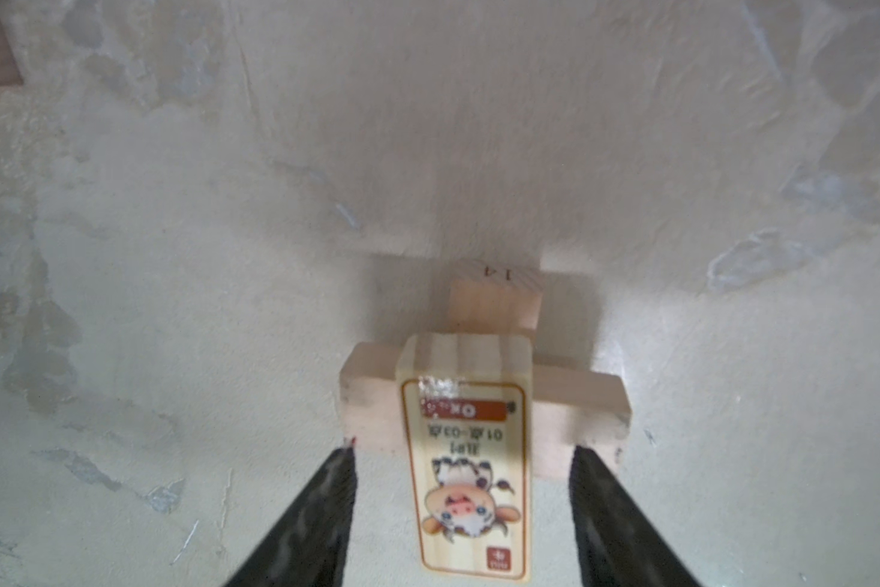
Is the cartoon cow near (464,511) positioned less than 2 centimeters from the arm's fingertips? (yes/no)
Yes
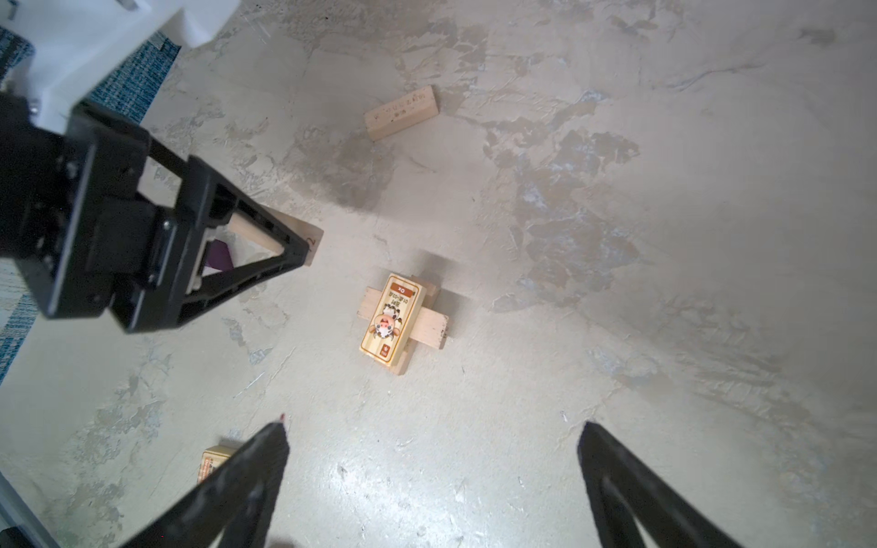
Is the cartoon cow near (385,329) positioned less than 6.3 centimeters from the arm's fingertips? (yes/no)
No
